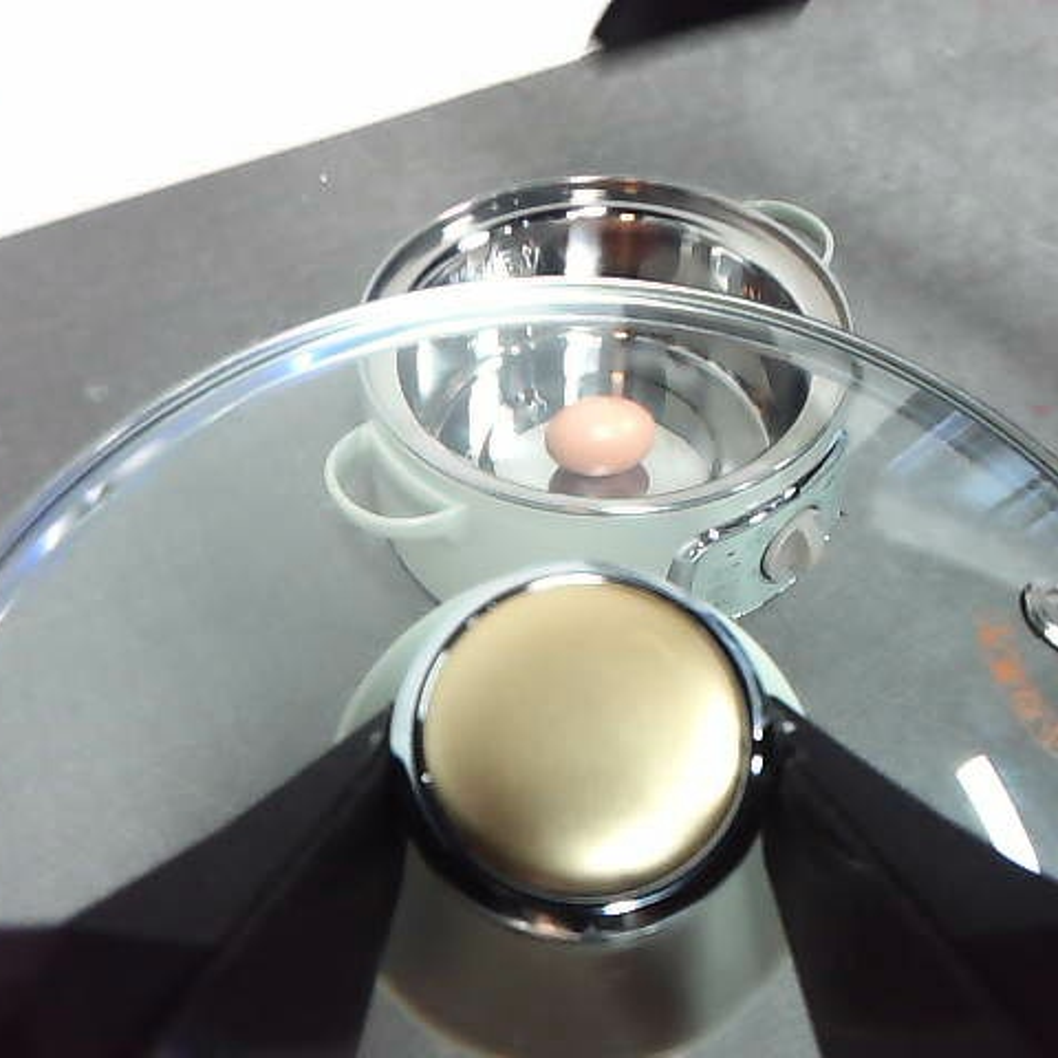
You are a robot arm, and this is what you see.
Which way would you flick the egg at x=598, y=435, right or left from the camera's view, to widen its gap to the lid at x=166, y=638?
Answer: Right
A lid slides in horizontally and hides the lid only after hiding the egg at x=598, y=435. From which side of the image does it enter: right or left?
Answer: Right
